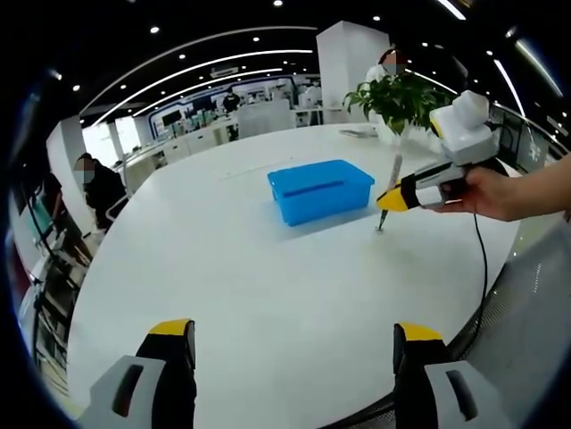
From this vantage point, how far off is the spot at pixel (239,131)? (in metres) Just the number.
1.410
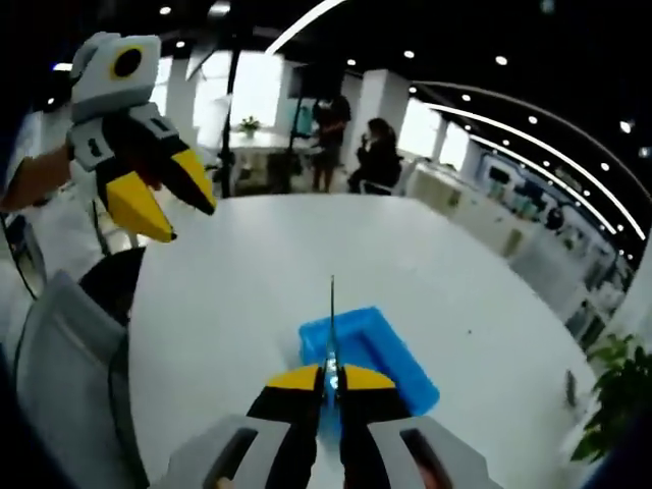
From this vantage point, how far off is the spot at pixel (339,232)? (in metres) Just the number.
0.583
